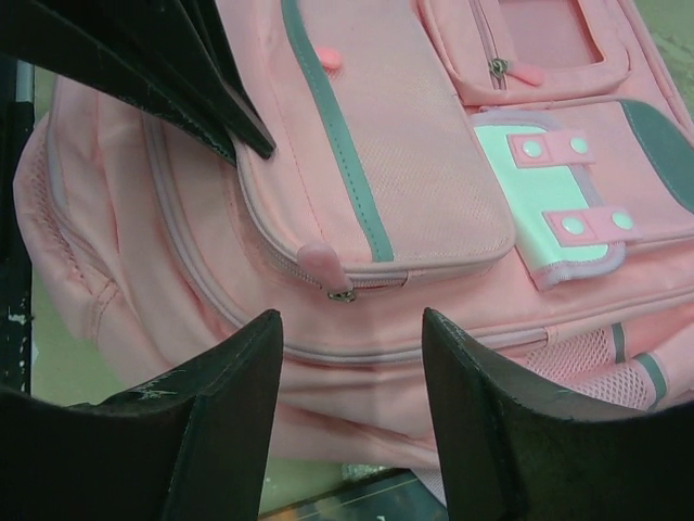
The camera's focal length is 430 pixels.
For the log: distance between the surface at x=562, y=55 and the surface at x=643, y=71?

Around 66 millimetres.

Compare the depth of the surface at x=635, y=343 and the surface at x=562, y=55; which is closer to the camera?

The surface at x=635, y=343.

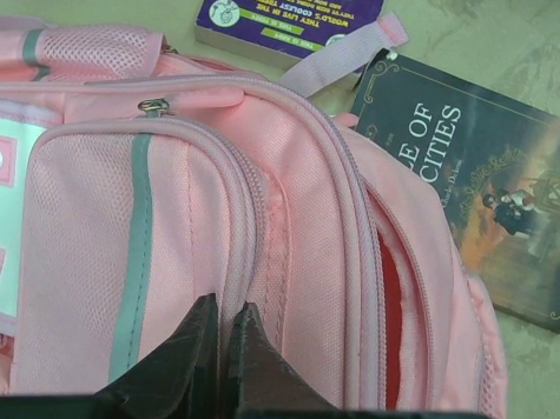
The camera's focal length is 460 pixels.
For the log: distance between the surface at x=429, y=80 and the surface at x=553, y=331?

Around 207 millimetres.

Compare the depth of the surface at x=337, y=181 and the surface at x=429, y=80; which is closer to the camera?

The surface at x=337, y=181.

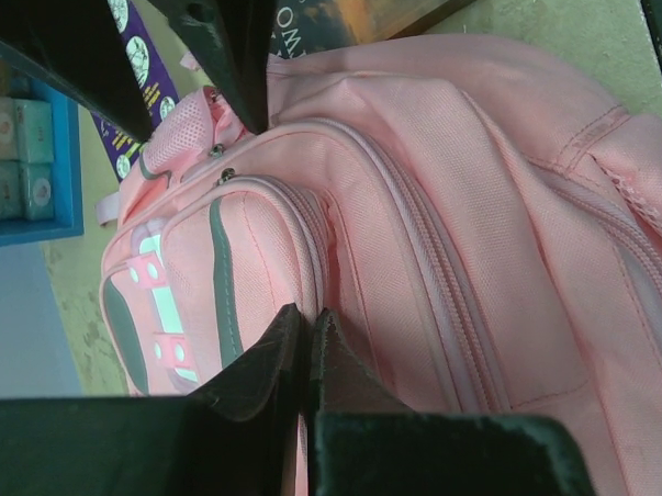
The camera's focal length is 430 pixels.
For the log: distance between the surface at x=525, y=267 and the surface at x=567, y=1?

Around 164 millimetres.

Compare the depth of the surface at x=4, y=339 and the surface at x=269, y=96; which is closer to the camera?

The surface at x=269, y=96.

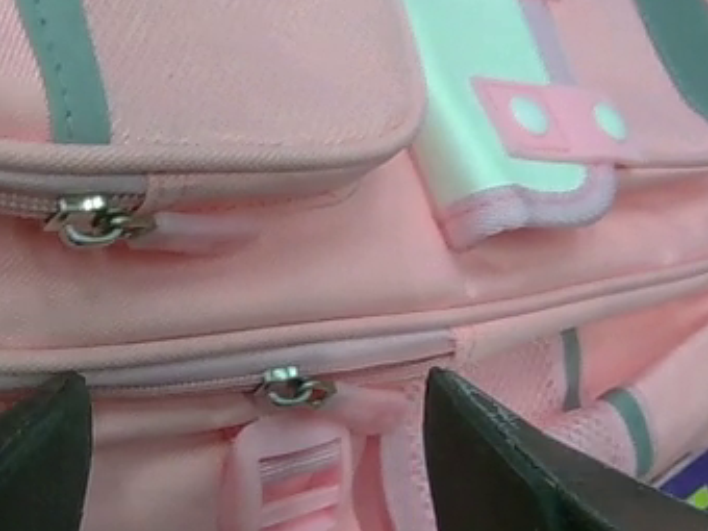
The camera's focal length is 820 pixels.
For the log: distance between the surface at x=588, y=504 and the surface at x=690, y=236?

Around 213 millimetres.

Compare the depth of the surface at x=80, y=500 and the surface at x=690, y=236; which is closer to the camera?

The surface at x=80, y=500.

